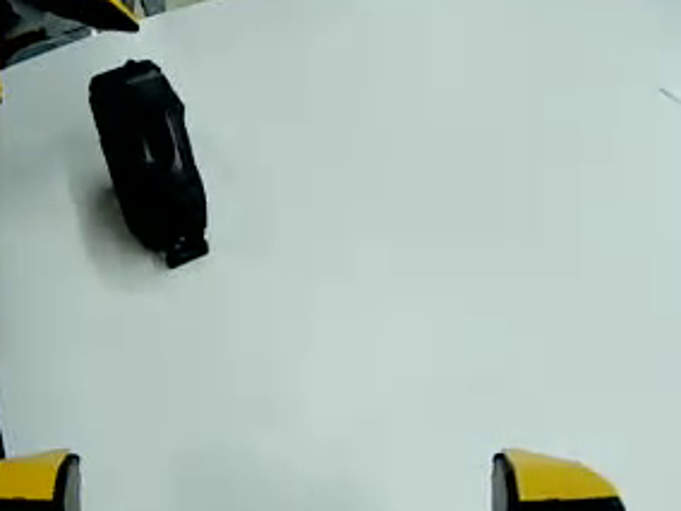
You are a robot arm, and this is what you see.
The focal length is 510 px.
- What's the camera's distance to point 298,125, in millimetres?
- 349 millimetres
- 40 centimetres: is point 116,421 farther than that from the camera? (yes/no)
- No
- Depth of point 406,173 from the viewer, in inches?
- 12.2 inches
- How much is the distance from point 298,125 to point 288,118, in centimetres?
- 1.4 centimetres
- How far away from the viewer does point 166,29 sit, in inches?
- 19.7 inches
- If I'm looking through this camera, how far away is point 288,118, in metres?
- 0.357 metres
